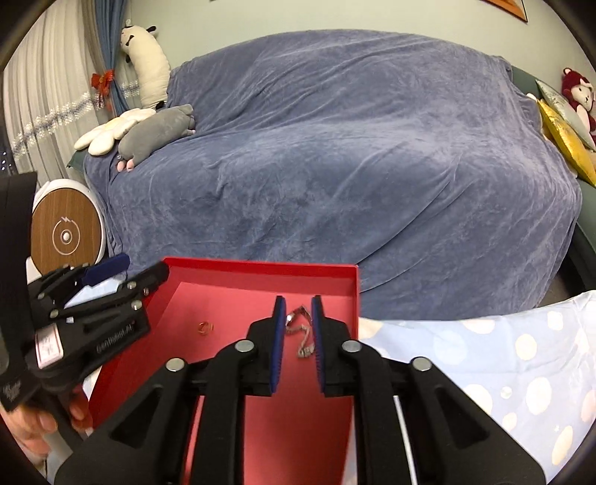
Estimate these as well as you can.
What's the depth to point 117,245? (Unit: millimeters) Roughly 930 millimeters from the viewpoint.
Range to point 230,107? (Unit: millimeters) It's about 949 millimeters away.
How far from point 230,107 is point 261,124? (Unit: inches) I get 10.1 inches.
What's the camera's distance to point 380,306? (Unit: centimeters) It's about 67.4 centimeters away.
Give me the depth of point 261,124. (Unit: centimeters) It's 86.8 centimeters away.
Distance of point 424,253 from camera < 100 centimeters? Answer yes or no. yes
